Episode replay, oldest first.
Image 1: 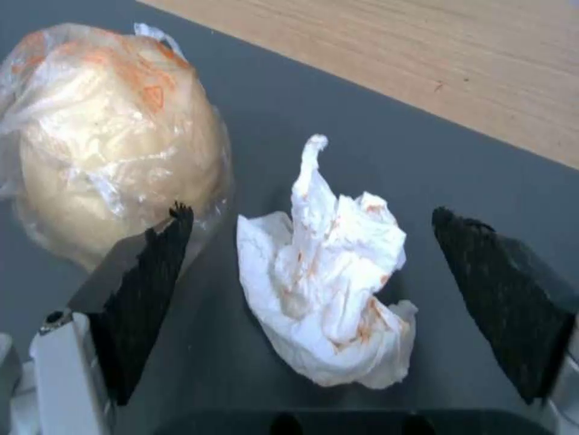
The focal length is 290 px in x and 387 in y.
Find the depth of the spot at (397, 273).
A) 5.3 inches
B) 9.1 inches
A

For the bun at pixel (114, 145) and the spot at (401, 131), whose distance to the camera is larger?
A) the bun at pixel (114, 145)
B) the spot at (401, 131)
B

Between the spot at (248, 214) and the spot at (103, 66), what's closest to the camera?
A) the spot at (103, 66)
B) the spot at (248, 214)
A

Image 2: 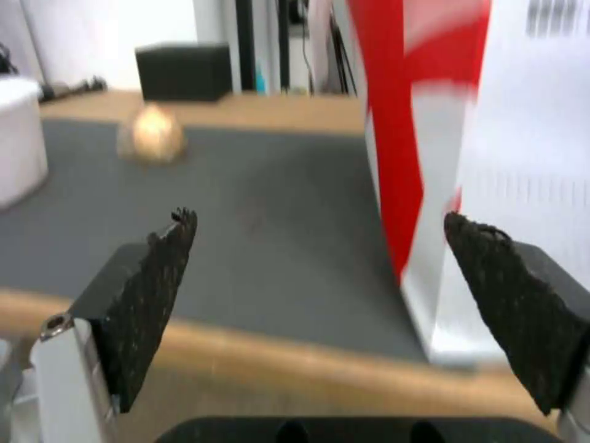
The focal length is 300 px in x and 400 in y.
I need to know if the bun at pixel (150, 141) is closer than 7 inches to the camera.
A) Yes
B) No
B

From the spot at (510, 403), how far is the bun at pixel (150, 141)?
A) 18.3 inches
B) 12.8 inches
A

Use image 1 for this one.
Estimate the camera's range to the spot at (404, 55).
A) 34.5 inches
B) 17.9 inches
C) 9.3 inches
C

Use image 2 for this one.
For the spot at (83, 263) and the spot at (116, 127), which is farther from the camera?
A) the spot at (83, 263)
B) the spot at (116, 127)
B

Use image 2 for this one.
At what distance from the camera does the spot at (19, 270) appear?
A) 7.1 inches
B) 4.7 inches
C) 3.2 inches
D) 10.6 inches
D

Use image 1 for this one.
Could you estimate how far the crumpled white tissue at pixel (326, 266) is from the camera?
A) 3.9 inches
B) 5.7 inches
A

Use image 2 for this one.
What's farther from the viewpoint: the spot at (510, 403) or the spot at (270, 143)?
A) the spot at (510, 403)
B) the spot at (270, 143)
B

